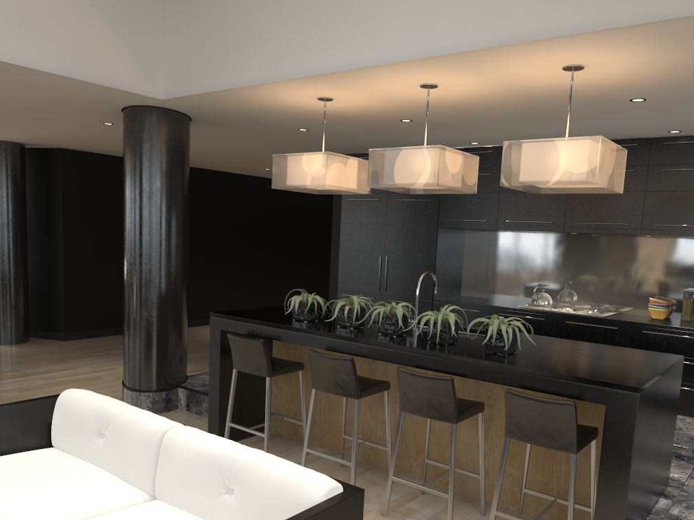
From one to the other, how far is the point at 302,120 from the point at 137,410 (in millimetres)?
3441

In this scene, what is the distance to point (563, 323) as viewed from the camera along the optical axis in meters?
6.15

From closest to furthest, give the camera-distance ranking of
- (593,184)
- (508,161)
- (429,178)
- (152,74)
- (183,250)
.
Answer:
(593,184) → (508,161) → (429,178) → (152,74) → (183,250)

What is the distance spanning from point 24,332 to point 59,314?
0.51 metres

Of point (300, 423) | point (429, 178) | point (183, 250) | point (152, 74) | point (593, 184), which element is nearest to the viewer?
point (593, 184)

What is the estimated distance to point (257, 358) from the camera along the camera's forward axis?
14.2ft

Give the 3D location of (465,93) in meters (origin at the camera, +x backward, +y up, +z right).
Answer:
(-4.38, 1.16, 0.82)

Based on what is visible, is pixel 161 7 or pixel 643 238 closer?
pixel 161 7

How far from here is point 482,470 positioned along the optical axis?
12.2ft

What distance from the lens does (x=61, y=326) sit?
345 inches

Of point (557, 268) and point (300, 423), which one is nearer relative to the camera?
point (300, 423)

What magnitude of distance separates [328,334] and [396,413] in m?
0.87

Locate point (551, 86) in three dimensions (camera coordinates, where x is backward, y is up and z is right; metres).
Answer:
(-4.08, 1.12, 1.33)

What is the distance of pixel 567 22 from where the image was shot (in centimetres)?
309

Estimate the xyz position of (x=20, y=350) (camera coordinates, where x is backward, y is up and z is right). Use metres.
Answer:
(-7.97, -1.20, -4.31)

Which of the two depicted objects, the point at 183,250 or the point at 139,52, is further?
the point at 183,250

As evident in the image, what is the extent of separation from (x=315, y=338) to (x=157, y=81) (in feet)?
8.37

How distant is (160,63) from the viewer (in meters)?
5.07

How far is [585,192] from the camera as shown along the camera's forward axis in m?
3.83

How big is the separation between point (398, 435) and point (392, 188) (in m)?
1.76

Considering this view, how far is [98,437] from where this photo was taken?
3.05 m

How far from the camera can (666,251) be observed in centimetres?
621

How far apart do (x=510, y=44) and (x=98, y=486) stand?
118 inches
